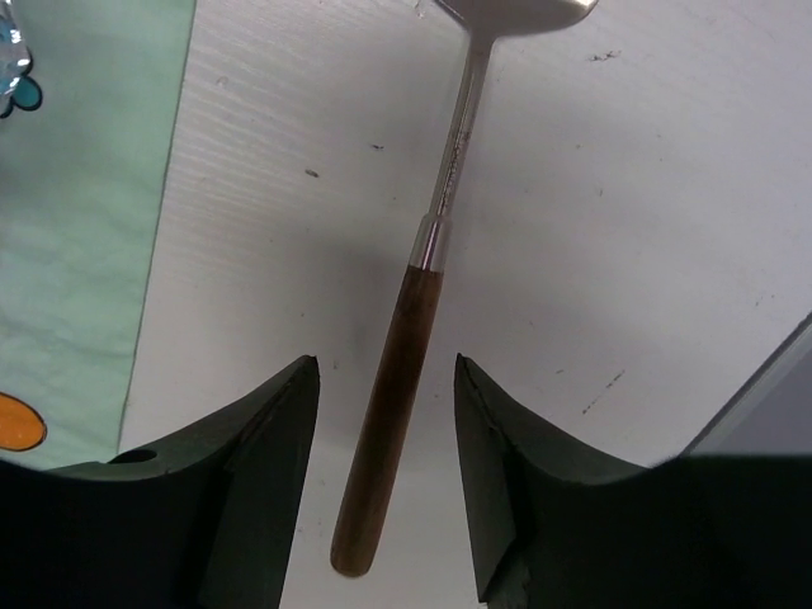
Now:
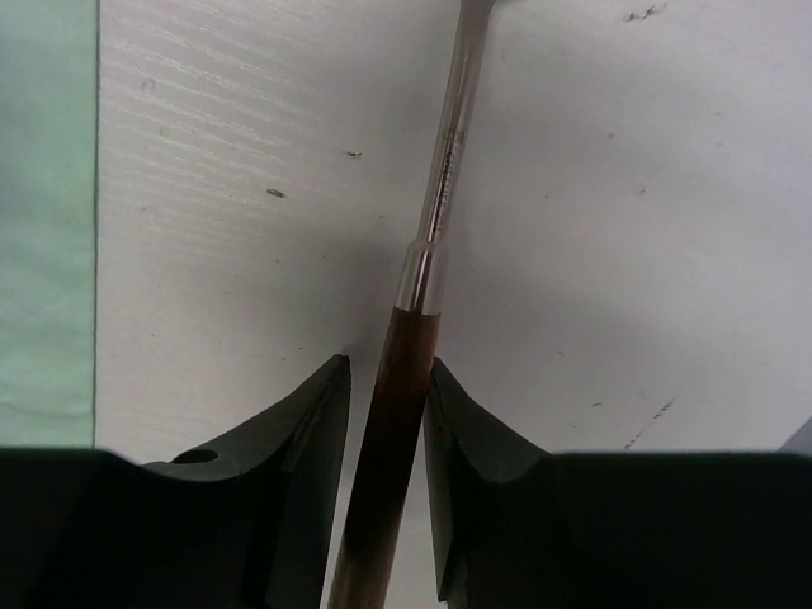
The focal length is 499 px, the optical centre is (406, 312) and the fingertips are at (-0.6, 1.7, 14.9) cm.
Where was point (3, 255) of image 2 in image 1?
[83, 210]
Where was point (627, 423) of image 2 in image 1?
[585, 389]
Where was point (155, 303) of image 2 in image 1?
[202, 259]
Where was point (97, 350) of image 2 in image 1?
[146, 297]
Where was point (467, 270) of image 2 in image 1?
[461, 249]
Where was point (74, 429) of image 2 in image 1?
[115, 366]
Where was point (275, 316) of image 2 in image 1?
[300, 277]
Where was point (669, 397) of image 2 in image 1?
[619, 369]
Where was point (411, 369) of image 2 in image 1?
[418, 315]
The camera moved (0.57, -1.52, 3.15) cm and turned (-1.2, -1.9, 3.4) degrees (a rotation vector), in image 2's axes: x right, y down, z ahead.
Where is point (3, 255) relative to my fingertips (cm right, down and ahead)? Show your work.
In image 1: (83, 210)
Lens distortion: small
Without the rotation = (83, 210) rotated by (1.2, 1.9, -3.4) degrees = (99, 220)
Shift in x = 99 − 3 = 96 px
Pixels from centre = 99 − 406 = -307 px
Depth = (focal length × move right − pixels from centre × move ahead) / shift = (499 × 0.57 − (-307) × 3.15) / 96 = (284.43 − (-967.05)) / 96 = 1251.48 / 96 = 13.0 cm
Right of the camera ≈ -10.7 cm
Down from the camera ≈ -1.5 cm
From the fingertips = (right, down, depth) − fingertips = (-10.7, -1.5, 13.0) − (-0.6, 1.7, 14.9) = (-10.1, -3.2, -1.9) cm
Between the fingers? no
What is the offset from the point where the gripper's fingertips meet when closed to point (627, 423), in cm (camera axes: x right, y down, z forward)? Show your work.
In image 1: (585, 389)
Lens distortion: small
Without the rotation = (585, 389) rotated by (1.2, 1.9, -3.4) degrees = (607, 368)
Shift in y = 368 − 423 = -55 px
Pixels from centre = 368 − 312 = 56 px
Depth = (focal length × move down − pixels from centre × move ahead) / shift = (499 × (-1.52) − 56 × 3.15) / (-55) = (-758.48 − 176.4) / (-55) = -934.88 / (-55) = 17.0 cm
Right of the camera = (x − centre x) × depth / focal length = (627 − 406) × 17.0 / 499 = 7.5 cm
Down from the camera = (y − centre y) × depth / focal length = (423 − 312) × 17.0 / 499 = 3.8 cm
From the fingertips = (right, down, depth) − fingertips = (7.5, 3.8, 17.0) − (-0.6, 1.7, 14.9) = (8.1, 2.1, 2.1) cm
Between the fingers? no
